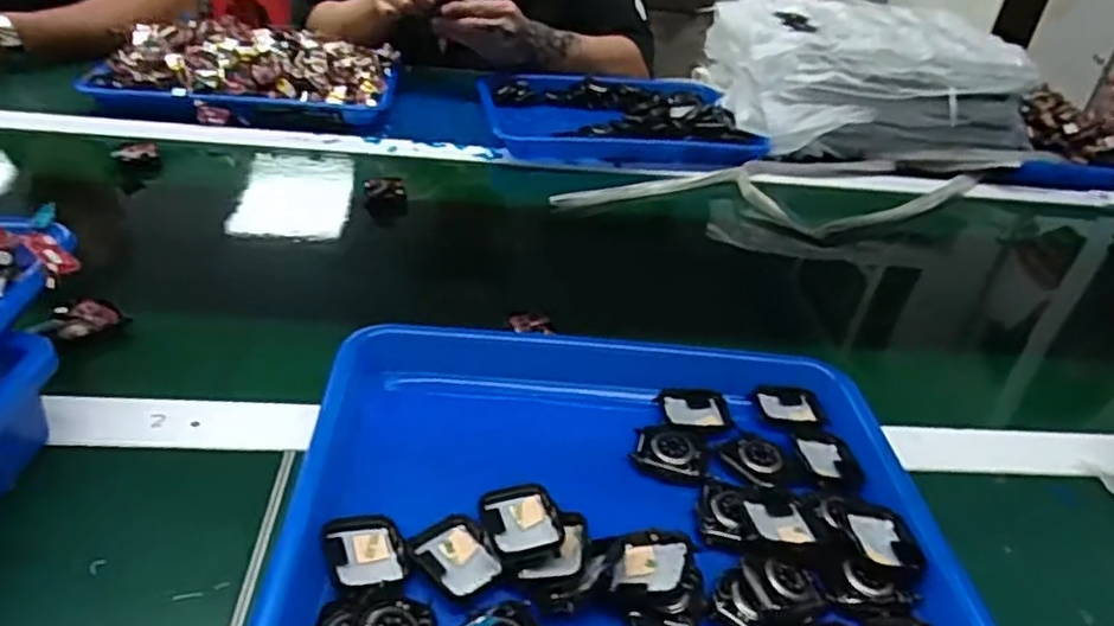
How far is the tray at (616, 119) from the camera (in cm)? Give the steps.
Opposite edges: (491, 128), (766, 139)
Physical span: about 32.7 cm
Span in the image = sqrt((766 - 491)^2 + (139 - 128)^2) = 275 px
Focal length: about 740 px
Depth = focal length * physical span / span in the image = 740 * 32.7 / 275 = 88.0 cm
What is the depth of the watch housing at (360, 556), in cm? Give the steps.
Opposite edges: (323, 551), (405, 551)
Physical span: about 3.9 cm
Span in the image = 405 - 323 = 82 px
Depth = focal length * physical span / span in the image = 740 * 3.9 / 82 = 35.2 cm
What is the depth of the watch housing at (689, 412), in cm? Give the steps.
Opposite edges: (660, 409), (727, 411)
Physical span: about 4.2 cm
Span in the image = sqrt((727 - 660)^2 + (411 - 409)^2) = 67 px
Depth = focal length * physical span / span in the image = 740 * 4.2 / 67 = 46.4 cm
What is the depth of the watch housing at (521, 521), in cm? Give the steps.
Opposite edges: (484, 528), (559, 509)
Physical span: about 3.9 cm
Span in the image = sqrt((559 - 484)^2 + (528 - 509)^2) = 77 px
Depth = focal length * physical span / span in the image = 740 * 3.9 / 77 = 37.5 cm
